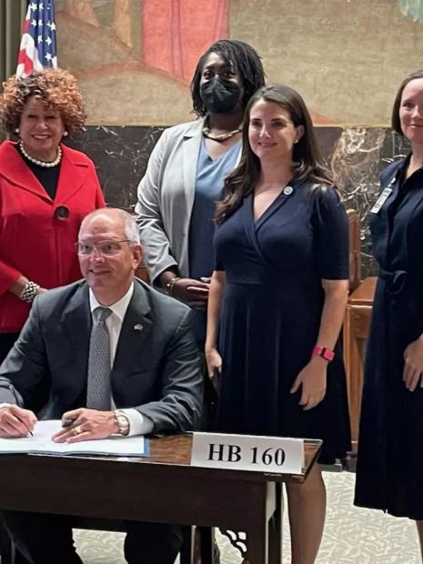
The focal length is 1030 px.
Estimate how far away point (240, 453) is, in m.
2.25
